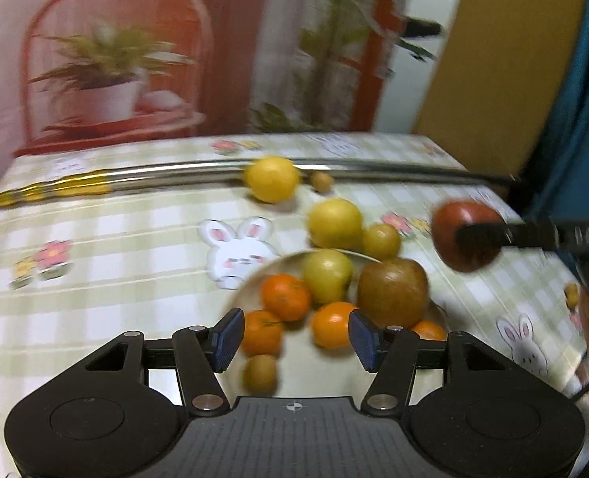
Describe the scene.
A table with a pale checked cloth printed with bunnies holds a plate of orange, yellow and brownish fruit, with more fruit lying nearby. Black gripper jaws are in the foreground, and a long pole lies across the table behind the fruit. A potted plant is blurred in the background.

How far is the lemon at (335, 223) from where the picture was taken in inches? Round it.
11 inches

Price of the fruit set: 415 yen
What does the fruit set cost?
The fruit set costs 415 yen.

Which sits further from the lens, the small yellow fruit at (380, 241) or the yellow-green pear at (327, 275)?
the small yellow fruit

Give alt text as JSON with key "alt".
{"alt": "Colourful fruit on and around a plate on a bunny-print tablecloth, with a black gripper in front"}

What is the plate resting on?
The plate is on a table covered with a bunny-print cloth.

